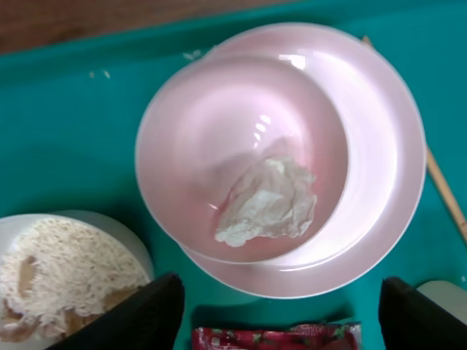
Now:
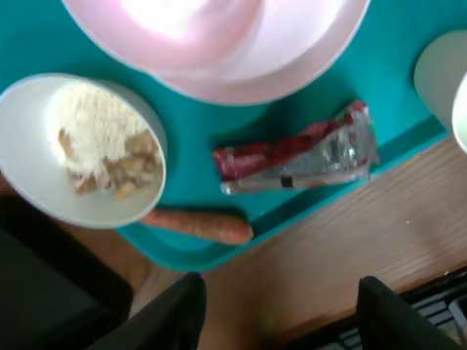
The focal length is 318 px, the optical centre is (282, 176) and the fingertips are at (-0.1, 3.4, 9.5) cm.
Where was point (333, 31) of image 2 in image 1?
[346, 259]
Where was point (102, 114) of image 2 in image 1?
[96, 257]
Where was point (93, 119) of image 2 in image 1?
[82, 259]
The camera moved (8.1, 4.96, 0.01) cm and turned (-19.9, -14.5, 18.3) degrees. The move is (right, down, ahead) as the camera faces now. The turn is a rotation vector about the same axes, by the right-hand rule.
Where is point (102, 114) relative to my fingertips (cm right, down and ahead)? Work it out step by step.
Match in image 1: (96, 257)
Lens distortion: small
Corrected for the turn = (96, 257) rotated by (19.9, 14.5, -18.3) degrees = (210, 179)
Parallax in x = 210 − 102 = 108 px
Pixels from centre = 210 − 282 = -72 px
Depth = (focal length × move right − pixels from centre × move ahead) / parallax = (318 × 8.1 − (-72) × 0.01) / 108 = (2575.8 − (-0.72)) / 108 = 2576.52 / 108 = 23.9 cm
Right of the camera ≈ -13.7 cm
Down from the camera ≈ -4.7 cm
From the fingertips = (right, down, depth) − fingertips = (-13.7, -4.7, 23.9) − (-0.1, 3.4, 9.5) = (-13.6, -8.1, 14.4) cm
If I closed now, would that point be between the fingertips? no
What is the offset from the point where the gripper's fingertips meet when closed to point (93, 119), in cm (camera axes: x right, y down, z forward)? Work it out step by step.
Match in image 1: (82, 259)
Lens distortion: small
Corrected for the turn = (82, 259) rotated by (19.9, 14.5, -18.3) degrees = (200, 183)
Parallax in x = 200 − 93 = 107 px
Pixels from centre = 200 − 282 = -82 px
Depth = (focal length × move right − pixels from centre × move ahead) / parallax = (318 × 8.1 − (-82) × 0.01) / 107 = (2575.8 − (-0.82)) / 107 = 2576.62 / 107 = 24.1 cm
Right of the camera ≈ -14.5 cm
Down from the camera ≈ -4.4 cm
From the fingertips = (right, down, depth) − fingertips = (-14.5, -4.4, 24.1) − (-0.1, 3.4, 9.5) = (-14.4, -7.8, 14.6) cm
If I closed now, would that point be between the fingertips? no
